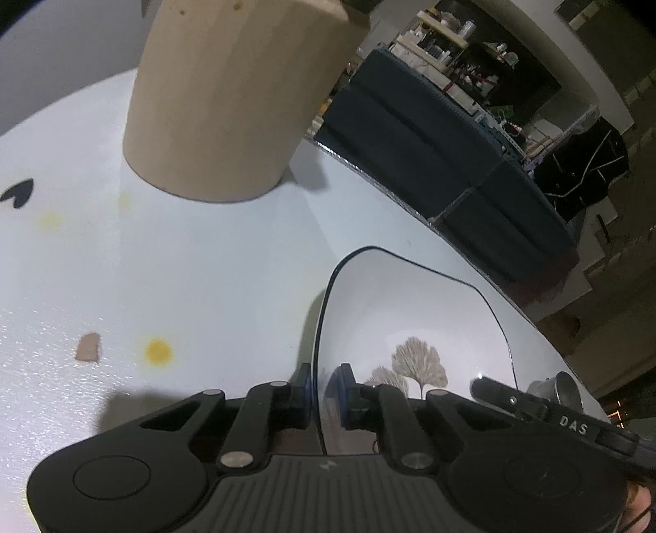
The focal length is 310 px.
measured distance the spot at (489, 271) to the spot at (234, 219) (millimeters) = 804
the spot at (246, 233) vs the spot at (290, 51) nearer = spot at (290, 51)
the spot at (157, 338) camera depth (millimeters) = 141
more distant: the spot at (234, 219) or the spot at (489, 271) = spot at (489, 271)
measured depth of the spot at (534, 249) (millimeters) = 704
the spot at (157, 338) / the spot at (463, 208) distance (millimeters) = 722
